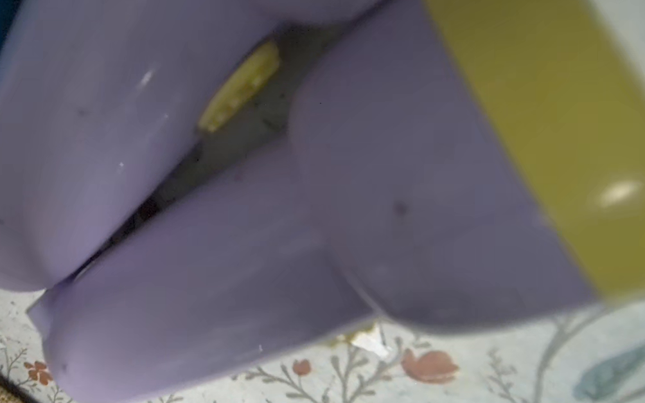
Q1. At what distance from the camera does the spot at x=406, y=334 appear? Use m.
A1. It's 0.12 m away.

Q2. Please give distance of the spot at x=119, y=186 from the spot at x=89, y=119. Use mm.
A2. About 13 mm, straight-line.

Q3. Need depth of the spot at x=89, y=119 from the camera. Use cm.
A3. About 6 cm.

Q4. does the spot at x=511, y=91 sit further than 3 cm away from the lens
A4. Yep.

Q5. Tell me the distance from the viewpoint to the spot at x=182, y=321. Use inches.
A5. Roughly 3 in.

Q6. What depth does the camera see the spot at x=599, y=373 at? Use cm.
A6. About 12 cm from the camera.

